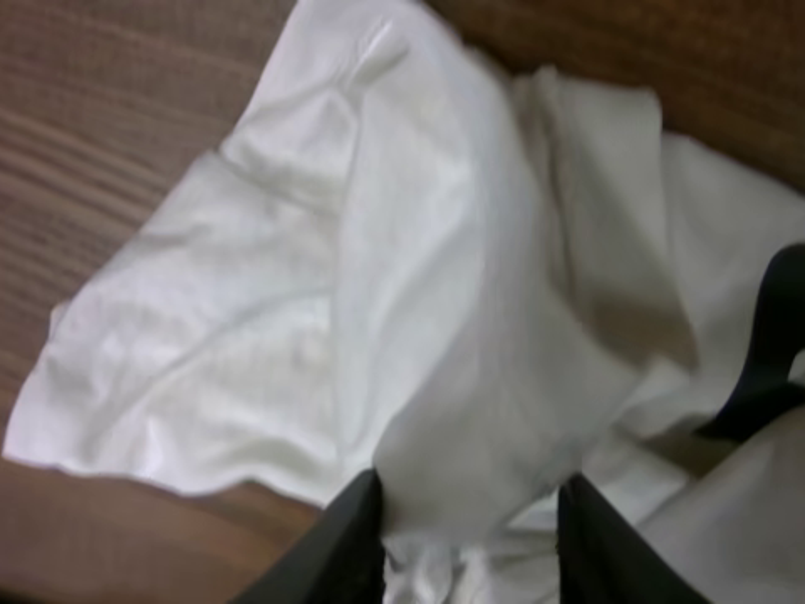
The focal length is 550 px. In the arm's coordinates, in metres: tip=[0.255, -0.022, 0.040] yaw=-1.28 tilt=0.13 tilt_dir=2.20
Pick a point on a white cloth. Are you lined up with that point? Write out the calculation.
White cloth: pixel (428, 291)
Going straight down, the gripper lands at: (496, 338)
Offset right in the picture ≈ -0.014 m
Offset up in the picture ≈ 0.023 m
Picture right, in the arm's axes = (cos(yaw), sin(yaw)) = (cos(-1.28), sin(-1.28)) = (0.287, -0.958)
Picture up, in the arm's axes = (-sin(yaw), cos(yaw)) = (0.958, 0.287)
Move = offset right × picture right + offset up × picture up = -0.014 × (0.287, -0.958) + 0.023 × (0.958, 0.287) = (0.018, 0.020) m
Goal = tip + move = (0.255, -0.022) + (0.018, 0.020) = (0.273, -0.002) m
Distance to move = √(0.018² + 0.020²) = 0.027 m
Lined up (within 0.02 m)? 0.027 ≥ 0.02, so no
